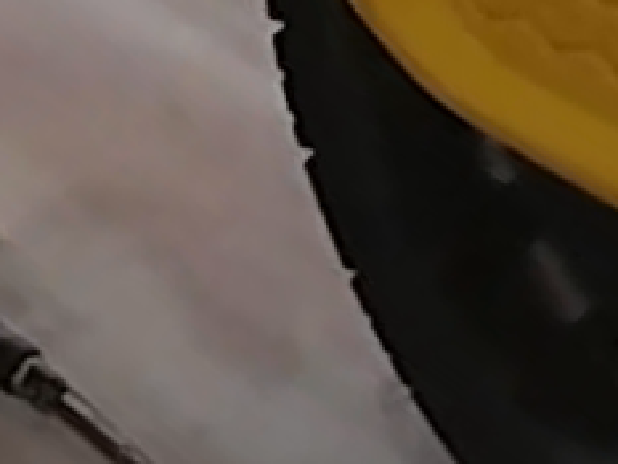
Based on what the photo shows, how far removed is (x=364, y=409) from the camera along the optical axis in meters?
0.50

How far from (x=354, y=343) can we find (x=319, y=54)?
0.09m

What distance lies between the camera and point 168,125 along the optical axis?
590 mm

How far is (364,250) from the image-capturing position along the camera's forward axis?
469mm

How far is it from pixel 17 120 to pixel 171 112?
0.170 feet

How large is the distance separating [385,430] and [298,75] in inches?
4.11

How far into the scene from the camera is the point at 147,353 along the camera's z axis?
515 millimetres

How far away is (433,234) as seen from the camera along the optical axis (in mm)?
457

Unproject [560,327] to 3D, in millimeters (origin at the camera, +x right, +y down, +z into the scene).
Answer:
(65, 25, 447)

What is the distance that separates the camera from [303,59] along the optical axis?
47.8 centimetres

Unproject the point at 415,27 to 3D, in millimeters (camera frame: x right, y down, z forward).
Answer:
(17, -33, 282)

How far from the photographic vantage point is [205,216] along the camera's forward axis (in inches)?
21.87

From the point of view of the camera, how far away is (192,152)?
1.903ft

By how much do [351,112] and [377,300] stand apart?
0.169 feet

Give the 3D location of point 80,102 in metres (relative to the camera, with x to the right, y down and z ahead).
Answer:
(-0.077, -0.044, 0.591)

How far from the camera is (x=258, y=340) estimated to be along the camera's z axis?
517 mm
